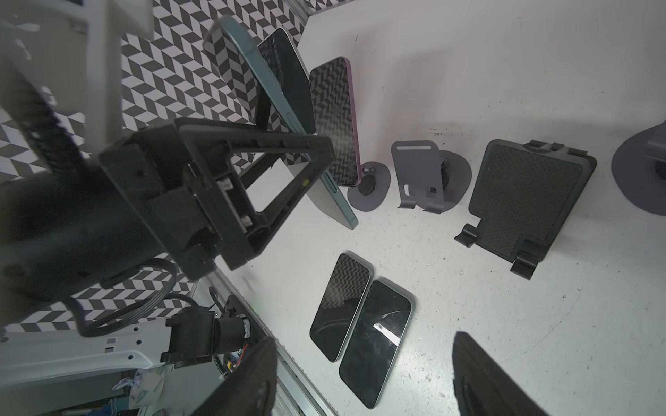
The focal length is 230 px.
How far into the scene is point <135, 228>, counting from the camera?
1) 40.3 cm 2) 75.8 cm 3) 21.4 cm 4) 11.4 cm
4

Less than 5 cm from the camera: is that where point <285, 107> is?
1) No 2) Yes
1

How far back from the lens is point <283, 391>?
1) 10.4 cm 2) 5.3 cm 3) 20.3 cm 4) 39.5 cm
4

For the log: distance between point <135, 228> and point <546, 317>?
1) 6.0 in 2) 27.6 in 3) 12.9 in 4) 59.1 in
3

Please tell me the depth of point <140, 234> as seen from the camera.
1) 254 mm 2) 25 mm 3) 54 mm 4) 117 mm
4

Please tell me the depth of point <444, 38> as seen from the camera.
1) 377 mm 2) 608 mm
1

